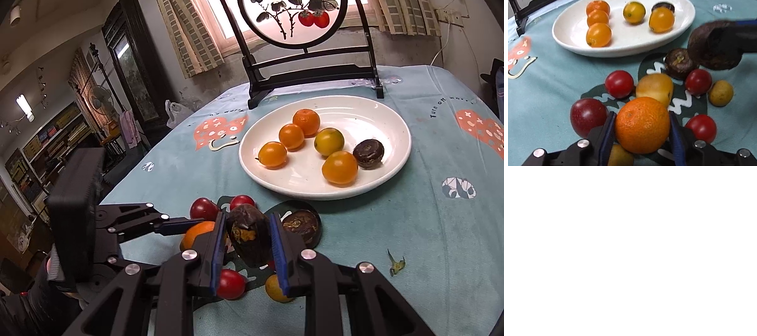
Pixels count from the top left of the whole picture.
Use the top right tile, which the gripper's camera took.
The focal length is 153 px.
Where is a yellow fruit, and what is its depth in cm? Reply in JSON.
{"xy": [655, 87], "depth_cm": 13.8}
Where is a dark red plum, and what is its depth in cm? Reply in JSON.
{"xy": [587, 116], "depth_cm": 11.9}
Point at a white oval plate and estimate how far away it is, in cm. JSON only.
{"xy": [681, 0], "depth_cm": 27.1}
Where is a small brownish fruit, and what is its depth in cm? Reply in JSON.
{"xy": [721, 92], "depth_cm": 13.7}
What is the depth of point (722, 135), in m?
0.13
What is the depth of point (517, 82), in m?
0.19
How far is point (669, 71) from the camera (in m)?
0.17
